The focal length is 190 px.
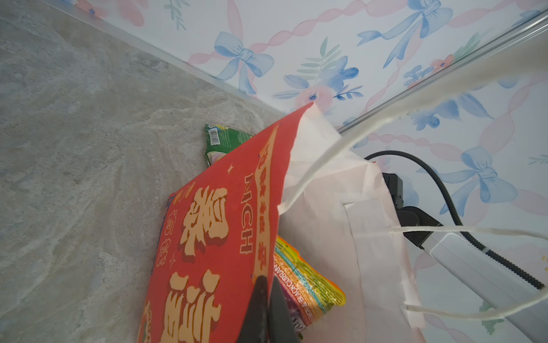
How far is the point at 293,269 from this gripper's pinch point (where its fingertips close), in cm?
8.3

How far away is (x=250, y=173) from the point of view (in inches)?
4.69

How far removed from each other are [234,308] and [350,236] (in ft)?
0.561

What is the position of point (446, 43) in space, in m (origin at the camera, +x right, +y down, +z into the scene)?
(0.460, -0.321, 0.499)

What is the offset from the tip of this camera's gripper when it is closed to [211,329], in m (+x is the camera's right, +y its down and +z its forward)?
(-0.030, 0.025, 0.007)

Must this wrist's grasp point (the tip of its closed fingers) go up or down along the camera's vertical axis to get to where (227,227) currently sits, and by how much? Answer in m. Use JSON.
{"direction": "up", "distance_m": 0.021}

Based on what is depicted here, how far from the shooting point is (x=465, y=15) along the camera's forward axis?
0.441 meters

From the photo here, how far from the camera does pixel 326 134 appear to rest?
14.5 cm

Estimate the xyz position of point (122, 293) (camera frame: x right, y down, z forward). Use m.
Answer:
(-0.183, 0.136, 0.238)

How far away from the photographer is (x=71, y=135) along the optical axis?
25.1 cm

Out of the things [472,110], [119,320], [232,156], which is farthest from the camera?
[472,110]

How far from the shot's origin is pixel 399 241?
197 mm

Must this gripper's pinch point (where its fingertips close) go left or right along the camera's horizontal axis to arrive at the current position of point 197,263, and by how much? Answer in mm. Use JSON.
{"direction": "left", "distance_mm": 50}

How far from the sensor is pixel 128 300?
239 mm

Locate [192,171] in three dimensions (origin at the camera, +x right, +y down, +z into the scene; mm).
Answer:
(-142, -8, 349)

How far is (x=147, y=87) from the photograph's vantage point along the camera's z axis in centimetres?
34.0

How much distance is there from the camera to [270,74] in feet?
1.658

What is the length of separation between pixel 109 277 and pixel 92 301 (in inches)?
0.96

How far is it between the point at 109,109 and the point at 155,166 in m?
0.100

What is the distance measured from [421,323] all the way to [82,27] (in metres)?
0.566

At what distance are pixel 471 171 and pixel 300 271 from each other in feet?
2.088

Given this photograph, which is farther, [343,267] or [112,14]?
[112,14]

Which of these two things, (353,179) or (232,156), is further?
(353,179)

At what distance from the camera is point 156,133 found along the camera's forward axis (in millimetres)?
327

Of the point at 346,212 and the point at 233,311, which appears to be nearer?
the point at 233,311

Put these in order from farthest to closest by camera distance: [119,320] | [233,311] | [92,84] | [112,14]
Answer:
[112,14]
[92,84]
[119,320]
[233,311]

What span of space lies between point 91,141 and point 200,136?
16.4cm
